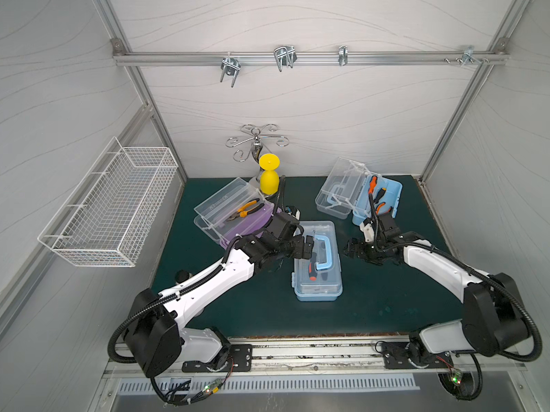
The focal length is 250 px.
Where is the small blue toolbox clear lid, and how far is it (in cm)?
(340, 195), 103.9 cm
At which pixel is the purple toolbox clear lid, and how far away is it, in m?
(238, 203), 0.998 m
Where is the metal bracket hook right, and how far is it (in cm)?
(469, 53), 78.4 cm
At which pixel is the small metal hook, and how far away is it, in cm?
(343, 57), 80.1 cm
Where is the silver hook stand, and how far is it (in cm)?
(253, 145), 96.6 cm
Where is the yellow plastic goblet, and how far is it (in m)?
(270, 179), 0.984 m
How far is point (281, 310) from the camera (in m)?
0.846
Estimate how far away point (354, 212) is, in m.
1.027
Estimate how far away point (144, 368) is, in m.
0.410
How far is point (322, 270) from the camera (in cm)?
80.7
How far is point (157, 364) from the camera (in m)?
0.407
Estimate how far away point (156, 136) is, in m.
1.023
